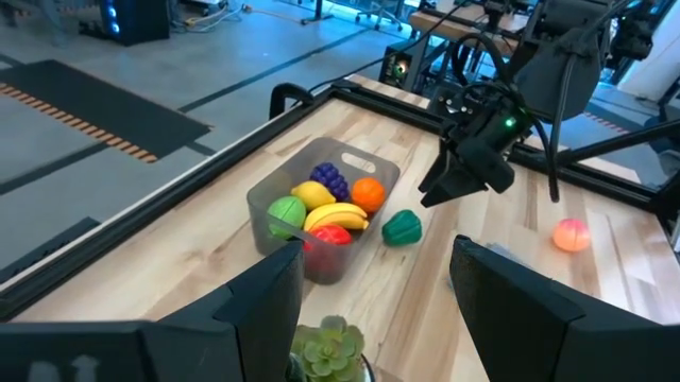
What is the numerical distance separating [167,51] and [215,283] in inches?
131.68

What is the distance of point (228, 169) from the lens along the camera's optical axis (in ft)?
1.829

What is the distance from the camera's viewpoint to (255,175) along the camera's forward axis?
0.557 metres

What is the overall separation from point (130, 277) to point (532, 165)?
0.751m

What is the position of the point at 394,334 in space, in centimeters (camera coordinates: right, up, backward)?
(5.7, -15.6, -38.2)

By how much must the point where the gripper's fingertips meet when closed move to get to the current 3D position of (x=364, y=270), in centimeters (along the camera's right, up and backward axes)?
(1.7, -7.9, -33.6)

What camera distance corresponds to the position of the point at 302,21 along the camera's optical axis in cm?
458.6

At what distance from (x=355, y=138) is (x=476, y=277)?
25.06 inches

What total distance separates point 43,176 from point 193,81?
137.2 cm

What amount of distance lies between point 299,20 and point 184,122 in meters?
3.056

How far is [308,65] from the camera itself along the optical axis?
11.147ft

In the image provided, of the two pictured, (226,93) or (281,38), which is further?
(281,38)

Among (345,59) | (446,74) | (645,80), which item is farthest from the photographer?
(645,80)

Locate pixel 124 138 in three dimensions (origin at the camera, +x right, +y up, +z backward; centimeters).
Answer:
(-127.3, 32.6, -198.5)

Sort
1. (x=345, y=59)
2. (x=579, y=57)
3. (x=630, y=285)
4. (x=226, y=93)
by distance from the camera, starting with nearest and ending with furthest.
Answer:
(x=579, y=57) → (x=630, y=285) → (x=226, y=93) → (x=345, y=59)

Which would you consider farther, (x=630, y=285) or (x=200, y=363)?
(x=630, y=285)

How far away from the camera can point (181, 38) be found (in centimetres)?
337.9

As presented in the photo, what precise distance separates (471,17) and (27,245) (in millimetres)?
2589

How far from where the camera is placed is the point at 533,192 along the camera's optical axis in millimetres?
666

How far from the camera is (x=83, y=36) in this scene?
9.893ft

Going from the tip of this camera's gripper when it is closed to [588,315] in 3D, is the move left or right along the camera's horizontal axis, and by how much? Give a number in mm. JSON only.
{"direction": "right", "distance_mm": 32}

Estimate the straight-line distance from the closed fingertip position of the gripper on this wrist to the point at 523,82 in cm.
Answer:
29.2

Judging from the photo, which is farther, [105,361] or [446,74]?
[446,74]

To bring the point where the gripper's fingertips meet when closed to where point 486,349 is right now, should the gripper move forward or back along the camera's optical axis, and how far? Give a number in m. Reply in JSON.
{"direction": "back", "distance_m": 0.026}

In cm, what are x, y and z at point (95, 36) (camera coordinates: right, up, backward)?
(-223.8, 142.3, -306.4)

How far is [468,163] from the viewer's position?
352 mm

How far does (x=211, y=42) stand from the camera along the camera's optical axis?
134.67 inches
